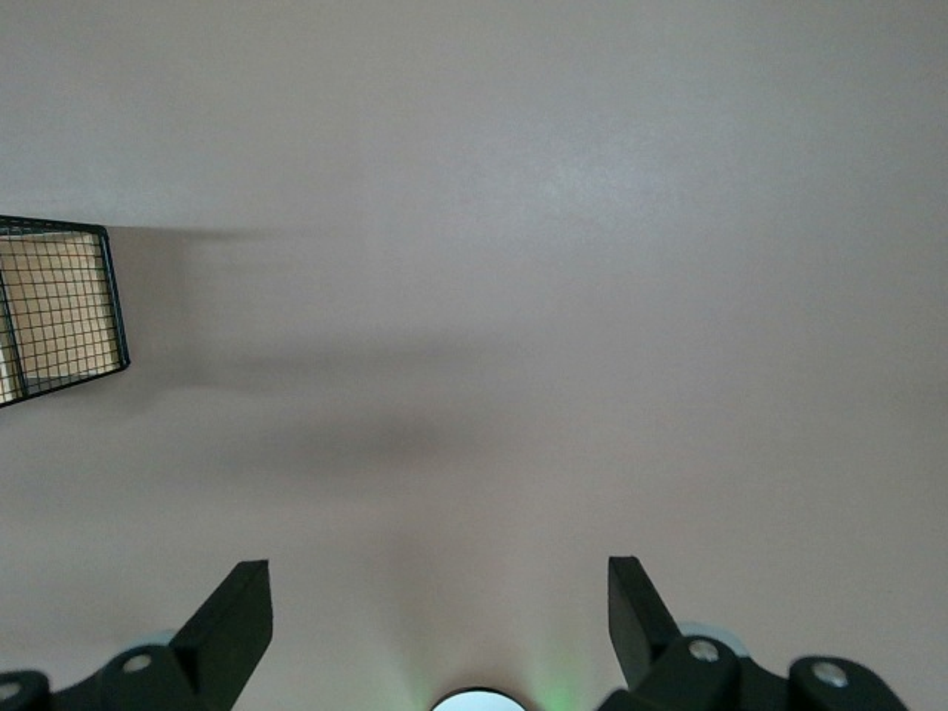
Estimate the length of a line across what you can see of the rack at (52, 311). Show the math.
Actual span ≈ 16.0 cm
Edges: (64, 222), (64, 387)
Apparent span = 387 - 222 = 165 px
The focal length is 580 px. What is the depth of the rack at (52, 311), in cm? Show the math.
Depth = focal length · actual span / apparent span = 580 · 16.0 / 165 = 56.2 cm
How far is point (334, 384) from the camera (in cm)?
64.1
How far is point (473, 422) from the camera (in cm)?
64.6
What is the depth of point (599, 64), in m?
0.575
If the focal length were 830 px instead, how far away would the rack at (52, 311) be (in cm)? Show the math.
Depth = focal length · actual span / apparent span = 830 · 16.0 / 165 = 80.5 cm
